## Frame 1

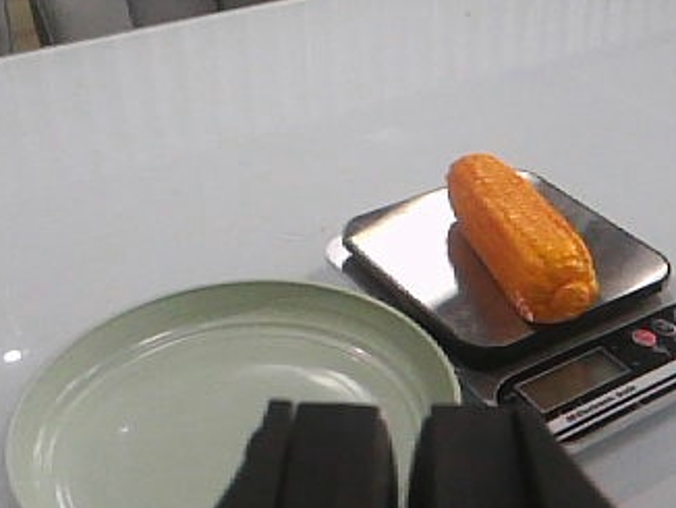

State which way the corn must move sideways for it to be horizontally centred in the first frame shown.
left
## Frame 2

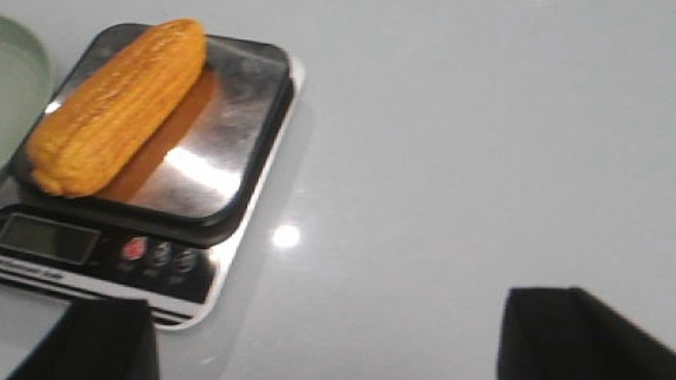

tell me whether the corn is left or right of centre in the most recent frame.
left
